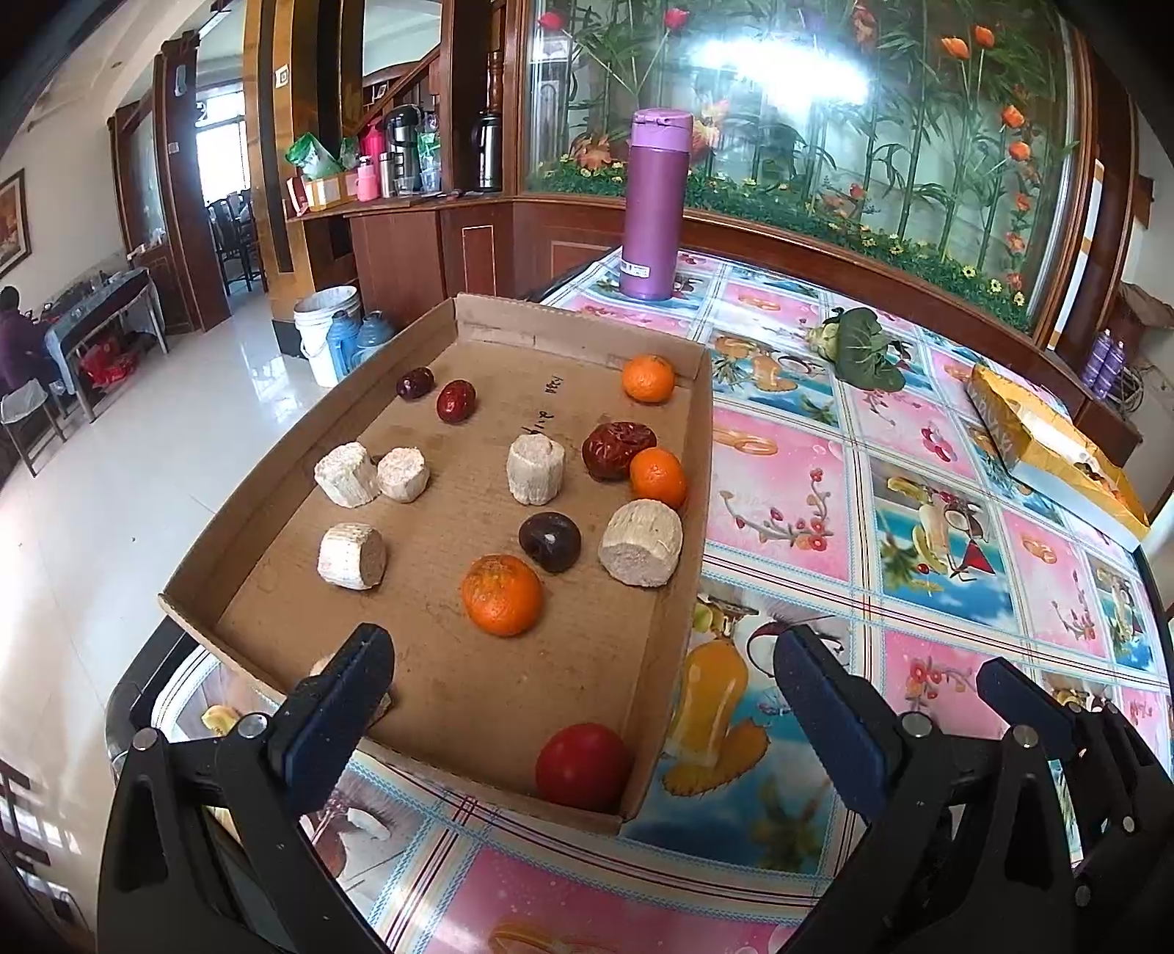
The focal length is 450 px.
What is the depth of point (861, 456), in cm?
28.3
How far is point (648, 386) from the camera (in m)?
0.288
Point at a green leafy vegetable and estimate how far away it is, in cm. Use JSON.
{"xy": [863, 349], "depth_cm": 35.4}
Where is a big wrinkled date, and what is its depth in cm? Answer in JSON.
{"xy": [617, 450], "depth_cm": 22.9}
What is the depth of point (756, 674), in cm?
17.3
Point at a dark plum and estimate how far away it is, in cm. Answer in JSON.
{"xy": [549, 541], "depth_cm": 19.1}
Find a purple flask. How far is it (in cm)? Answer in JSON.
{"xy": [654, 206], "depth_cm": 39.3}
